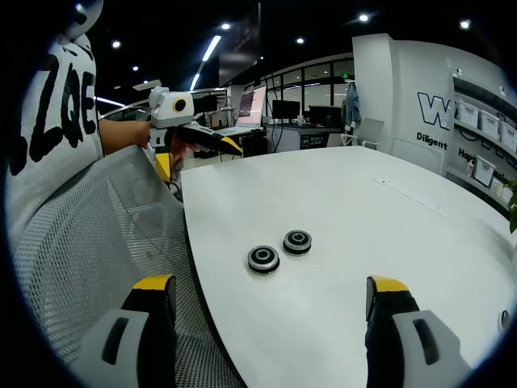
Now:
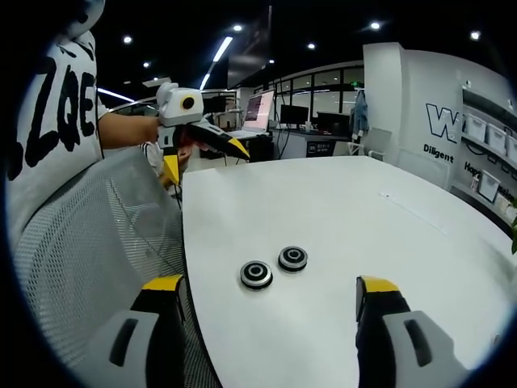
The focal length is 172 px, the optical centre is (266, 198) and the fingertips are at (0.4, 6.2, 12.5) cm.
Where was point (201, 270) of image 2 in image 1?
[209, 258]
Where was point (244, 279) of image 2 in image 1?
[252, 263]
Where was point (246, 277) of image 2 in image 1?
[254, 261]
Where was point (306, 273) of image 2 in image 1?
[311, 255]
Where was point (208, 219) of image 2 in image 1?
[207, 211]
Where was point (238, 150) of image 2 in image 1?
[232, 147]
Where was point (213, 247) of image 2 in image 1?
[218, 236]
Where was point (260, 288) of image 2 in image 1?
[267, 271]
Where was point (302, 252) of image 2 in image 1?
[306, 235]
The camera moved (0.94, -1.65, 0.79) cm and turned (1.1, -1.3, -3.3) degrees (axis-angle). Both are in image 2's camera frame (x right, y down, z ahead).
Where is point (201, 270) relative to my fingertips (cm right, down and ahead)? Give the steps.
Same point in image 1: (209, 258)
Lens distortion: too large to triangulate
Depth by eye: about 23.0 cm
Right of the camera: about -9.8 cm
Down from the camera: about 10.9 cm
Offset = (right, down, depth) - fingertips = (-9.8, 10.9, 23.0) - (0.4, 6.2, 12.5) = (-10.2, 4.7, 10.5) cm
Is that point where the fingertips would close? no
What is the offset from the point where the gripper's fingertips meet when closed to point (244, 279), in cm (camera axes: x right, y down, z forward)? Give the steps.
Same point in image 1: (252, 263)
Lens distortion: too large to triangulate
Depth by eye: about 20.2 cm
Right of the camera: about -2.8 cm
Down from the camera: about 10.4 cm
Offset = (right, down, depth) - fingertips = (-2.8, 10.4, 20.2) - (0.4, 6.2, 12.5) = (-3.2, 4.2, 7.7) cm
Is that point where the fingertips would close? no
